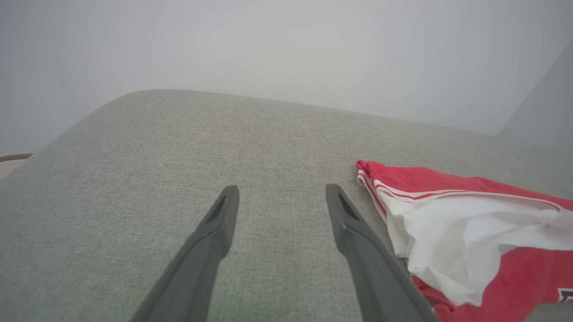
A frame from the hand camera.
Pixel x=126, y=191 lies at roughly 21.0 cm from the camera.
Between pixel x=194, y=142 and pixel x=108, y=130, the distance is 12.7 cm.
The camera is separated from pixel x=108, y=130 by 29.2 cm.
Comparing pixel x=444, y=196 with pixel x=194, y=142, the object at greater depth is pixel x=194, y=142.
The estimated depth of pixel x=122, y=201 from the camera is 20.1 cm.
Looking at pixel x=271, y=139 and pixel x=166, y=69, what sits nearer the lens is pixel x=271, y=139.
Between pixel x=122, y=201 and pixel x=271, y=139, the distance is 17.6 cm.
